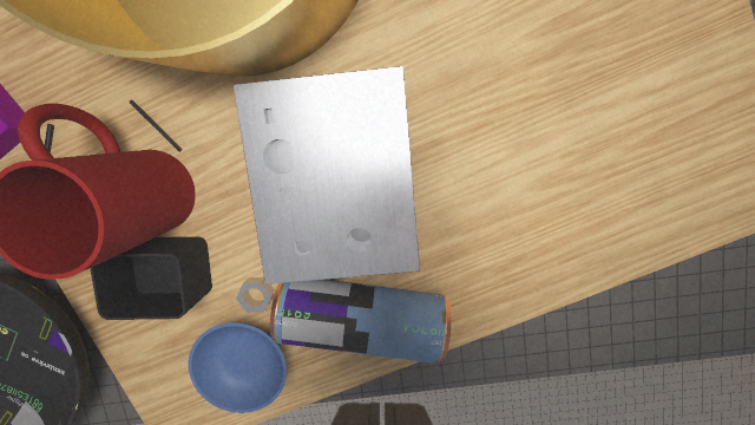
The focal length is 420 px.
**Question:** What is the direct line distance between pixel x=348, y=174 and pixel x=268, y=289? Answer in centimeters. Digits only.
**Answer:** 13.0

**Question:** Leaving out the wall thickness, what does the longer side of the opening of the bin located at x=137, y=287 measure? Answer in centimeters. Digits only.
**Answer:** 6.3

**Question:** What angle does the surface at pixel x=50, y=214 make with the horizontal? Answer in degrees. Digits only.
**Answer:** 90

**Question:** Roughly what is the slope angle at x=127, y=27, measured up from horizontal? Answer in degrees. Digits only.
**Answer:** 86

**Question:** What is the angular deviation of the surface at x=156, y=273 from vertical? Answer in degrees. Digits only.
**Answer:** 90

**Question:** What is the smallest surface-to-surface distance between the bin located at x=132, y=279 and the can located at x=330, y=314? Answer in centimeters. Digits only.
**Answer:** 6.4

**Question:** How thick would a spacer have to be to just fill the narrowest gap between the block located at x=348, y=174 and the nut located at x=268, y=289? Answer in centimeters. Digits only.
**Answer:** 1.9

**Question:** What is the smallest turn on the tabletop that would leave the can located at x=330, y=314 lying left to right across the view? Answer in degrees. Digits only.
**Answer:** 7

